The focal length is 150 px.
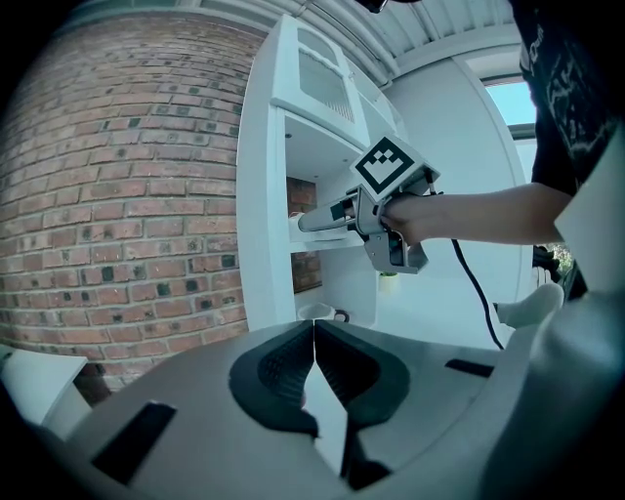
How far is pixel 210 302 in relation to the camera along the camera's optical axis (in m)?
0.384

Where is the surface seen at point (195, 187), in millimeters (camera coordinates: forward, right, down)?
(354, -351, -188)

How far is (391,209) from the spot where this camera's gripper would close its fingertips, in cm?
13.6

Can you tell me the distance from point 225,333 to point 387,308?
0.575 meters

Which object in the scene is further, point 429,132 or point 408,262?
point 429,132

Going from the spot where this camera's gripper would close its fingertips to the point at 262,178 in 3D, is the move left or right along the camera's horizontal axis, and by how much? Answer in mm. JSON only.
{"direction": "left", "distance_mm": 86}

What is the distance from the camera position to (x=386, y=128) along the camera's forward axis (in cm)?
57.6

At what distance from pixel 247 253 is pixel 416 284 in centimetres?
81.4

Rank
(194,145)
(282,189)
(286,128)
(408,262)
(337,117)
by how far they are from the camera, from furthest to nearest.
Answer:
(194,145) > (337,117) > (286,128) > (282,189) > (408,262)

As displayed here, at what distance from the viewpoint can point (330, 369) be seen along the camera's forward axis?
0.083m

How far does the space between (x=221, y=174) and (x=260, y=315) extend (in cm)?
44.1

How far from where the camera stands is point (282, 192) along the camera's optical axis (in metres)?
0.208

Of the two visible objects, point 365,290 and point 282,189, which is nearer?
point 282,189

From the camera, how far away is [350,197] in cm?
18.0

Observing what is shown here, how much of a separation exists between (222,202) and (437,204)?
20.29 inches

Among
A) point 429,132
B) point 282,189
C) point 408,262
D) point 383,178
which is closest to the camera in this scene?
point 383,178

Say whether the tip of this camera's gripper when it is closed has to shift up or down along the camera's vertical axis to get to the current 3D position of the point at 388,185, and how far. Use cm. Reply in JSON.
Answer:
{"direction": "up", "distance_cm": 12.1}

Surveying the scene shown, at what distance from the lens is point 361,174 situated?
0.157 meters

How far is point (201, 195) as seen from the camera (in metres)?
0.367

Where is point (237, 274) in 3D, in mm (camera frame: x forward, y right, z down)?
(441, -242, 81)

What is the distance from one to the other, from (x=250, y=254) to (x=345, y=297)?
1.089 feet

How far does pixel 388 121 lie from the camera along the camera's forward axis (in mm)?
537

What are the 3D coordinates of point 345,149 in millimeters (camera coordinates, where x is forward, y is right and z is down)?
(326, 81, -252)

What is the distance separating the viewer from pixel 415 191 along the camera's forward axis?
0.162 meters

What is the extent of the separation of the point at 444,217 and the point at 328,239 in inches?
6.92

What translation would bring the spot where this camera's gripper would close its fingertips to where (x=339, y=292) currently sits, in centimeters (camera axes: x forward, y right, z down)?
(37.7, 8.1, 9.3)

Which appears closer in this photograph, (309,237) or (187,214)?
(309,237)
